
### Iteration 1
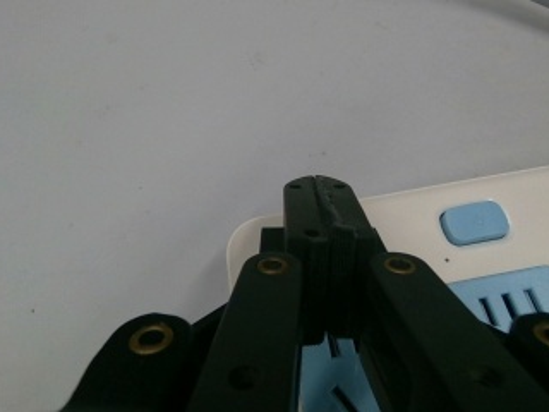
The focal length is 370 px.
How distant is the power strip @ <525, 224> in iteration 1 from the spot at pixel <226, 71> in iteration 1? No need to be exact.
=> 15 cm
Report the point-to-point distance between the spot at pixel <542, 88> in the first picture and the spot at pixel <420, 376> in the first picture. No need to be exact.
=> 17 cm

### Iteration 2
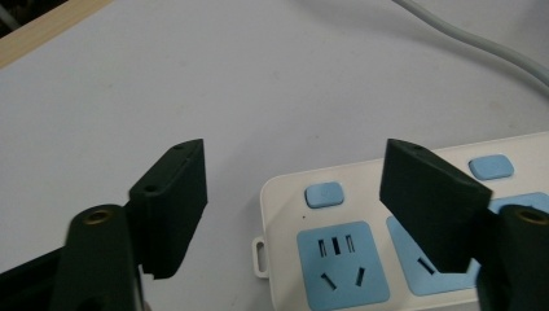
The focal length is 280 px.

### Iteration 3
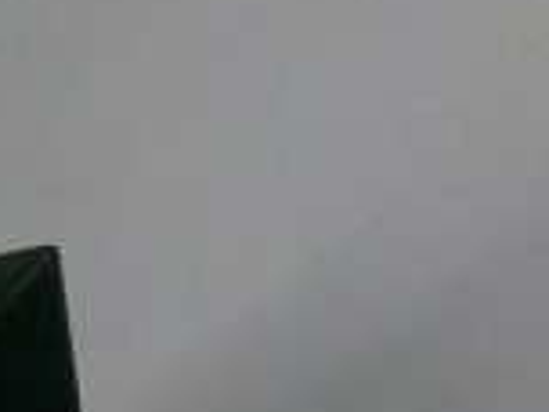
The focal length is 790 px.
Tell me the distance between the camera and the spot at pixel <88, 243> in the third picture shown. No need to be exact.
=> 22 cm
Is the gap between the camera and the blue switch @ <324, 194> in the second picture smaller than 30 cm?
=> Yes
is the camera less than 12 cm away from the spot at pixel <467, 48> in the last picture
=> No
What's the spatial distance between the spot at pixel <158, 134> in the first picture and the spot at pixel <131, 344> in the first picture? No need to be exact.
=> 13 cm
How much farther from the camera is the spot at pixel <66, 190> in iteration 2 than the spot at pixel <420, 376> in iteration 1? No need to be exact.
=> 14 cm
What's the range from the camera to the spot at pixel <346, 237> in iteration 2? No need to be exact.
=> 13 cm
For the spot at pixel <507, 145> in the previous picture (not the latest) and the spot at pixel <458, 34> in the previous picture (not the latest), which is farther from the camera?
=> The spot at pixel <458, 34> in the previous picture (not the latest)
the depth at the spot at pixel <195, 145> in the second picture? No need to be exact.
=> 10 cm
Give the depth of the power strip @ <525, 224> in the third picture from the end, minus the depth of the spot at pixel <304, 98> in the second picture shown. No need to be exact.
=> -10 cm
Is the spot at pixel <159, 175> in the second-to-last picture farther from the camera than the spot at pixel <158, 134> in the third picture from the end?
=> No
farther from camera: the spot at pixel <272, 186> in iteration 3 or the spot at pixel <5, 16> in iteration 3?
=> The spot at pixel <5, 16> in iteration 3
